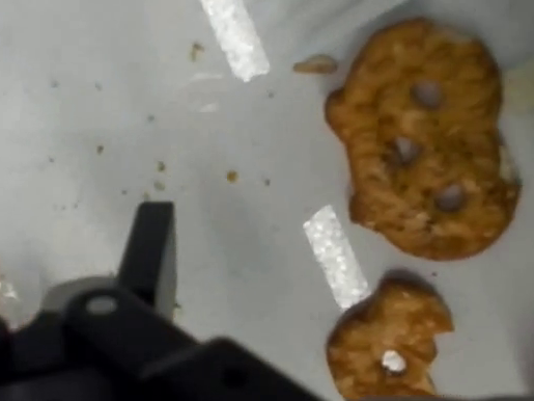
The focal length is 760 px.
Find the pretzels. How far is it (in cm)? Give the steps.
Pixel: (393, 194)
Edges: (399, 22), (442, 260)
Span in the image = √((442 - 399)² + (260 - 22)²) = 242 px
Physical span ≈ 6.0 cm
Distance from the camera = focal length × physical span / span in the image = 760 × 6.0 / 242 = 18.8 cm
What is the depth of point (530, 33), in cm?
17.7
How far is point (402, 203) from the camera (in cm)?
18.5
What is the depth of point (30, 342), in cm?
11.3
